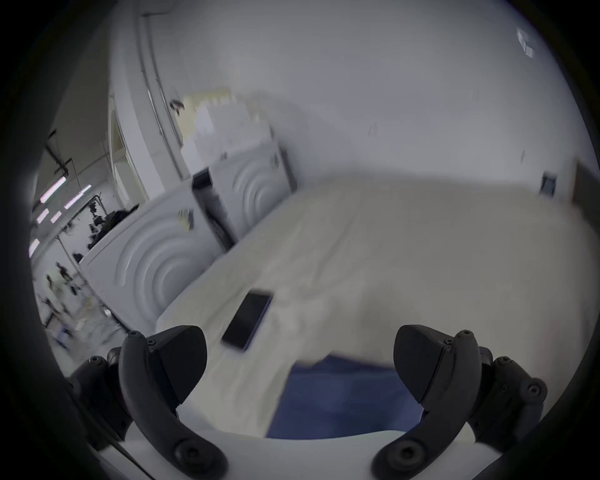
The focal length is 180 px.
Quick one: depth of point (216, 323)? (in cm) It's 42.0 cm away.
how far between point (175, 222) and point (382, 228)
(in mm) roughly 823 mm
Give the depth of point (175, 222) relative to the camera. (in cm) Its depth is about 60.4 cm.
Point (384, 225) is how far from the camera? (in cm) 64.6 cm, roughly.
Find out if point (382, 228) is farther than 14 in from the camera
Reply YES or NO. YES
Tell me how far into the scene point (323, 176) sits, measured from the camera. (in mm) Looks like 1148 mm.
